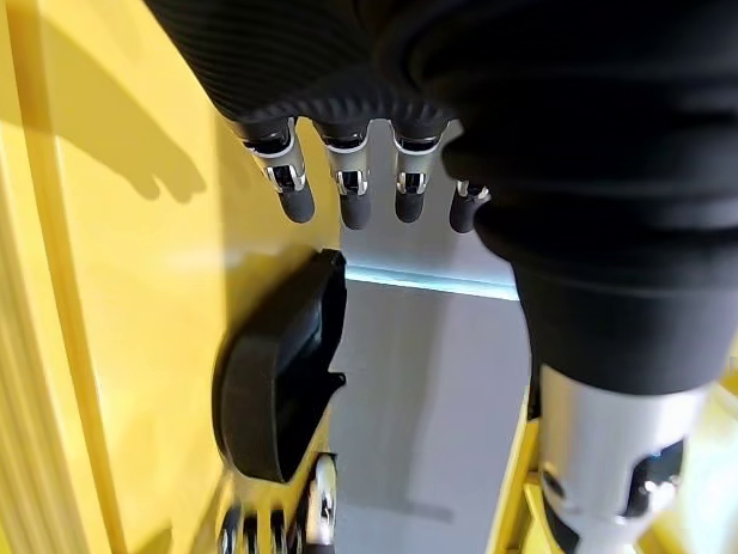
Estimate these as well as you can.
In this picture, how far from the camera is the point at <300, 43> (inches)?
2.8 inches.
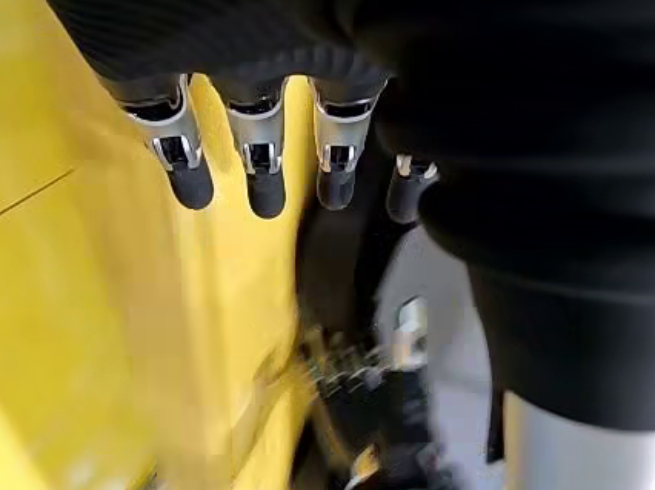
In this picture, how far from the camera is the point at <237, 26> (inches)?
3.0 inches.
